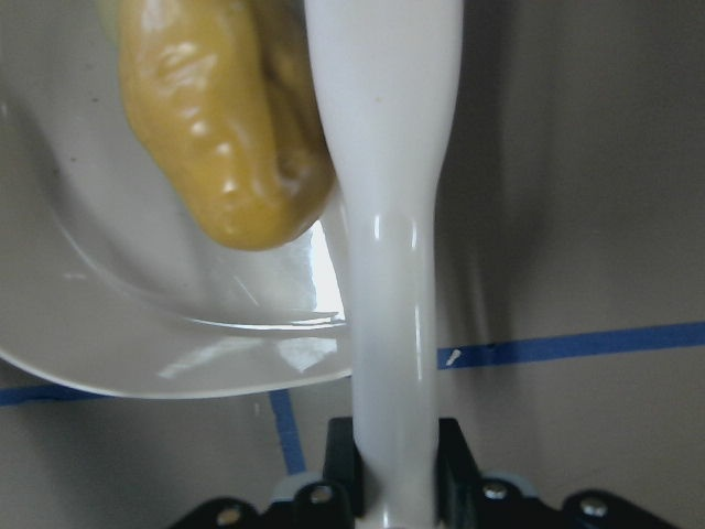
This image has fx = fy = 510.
Of the two, the surface at column 36, row 83 and the surface at column 425, row 261, the one nearest the camera is the surface at column 425, row 261.
Comparing how far the surface at column 550, row 278 and the surface at column 104, row 406 are from the camera, the nearer is the surface at column 550, row 278.
The segment joining the surface at column 275, row 488 and the surface at column 104, row 406 has a length of four inches.
From the lens, the surface at column 602, row 235 is about eight inches away.
